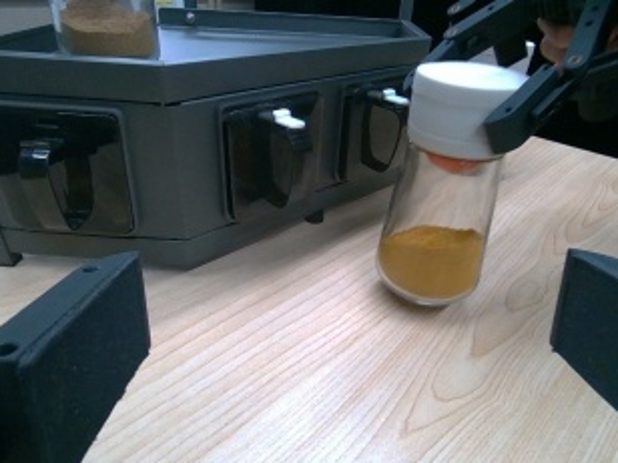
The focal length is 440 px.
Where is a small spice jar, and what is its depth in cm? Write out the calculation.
Pixel: (432, 245)
Edges: (402, 172), (494, 193)
Span in the image = √((494 - 402)² + (193 - 172)²) = 94 px
Real span ≈ 5.9 cm
Distance = focal length · real span / span in the image = 440 · 5.9 / 94 = 27.6 cm
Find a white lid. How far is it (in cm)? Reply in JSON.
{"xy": [462, 89], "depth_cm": 24.0}
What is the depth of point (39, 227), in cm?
33.3
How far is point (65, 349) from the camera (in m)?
0.064
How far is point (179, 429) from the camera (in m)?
0.231
